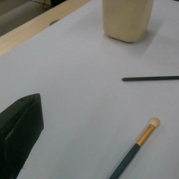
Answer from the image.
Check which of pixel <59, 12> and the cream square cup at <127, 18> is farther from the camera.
Looks like pixel <59, 12>.
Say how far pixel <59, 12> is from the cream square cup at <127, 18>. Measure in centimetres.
26.8 cm or so.
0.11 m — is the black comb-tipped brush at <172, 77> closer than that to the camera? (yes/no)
no
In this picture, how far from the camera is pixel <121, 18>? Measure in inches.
Around 11.6 in.
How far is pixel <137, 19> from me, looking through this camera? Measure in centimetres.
About 28.9 cm from the camera.
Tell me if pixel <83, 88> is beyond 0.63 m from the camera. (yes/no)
no
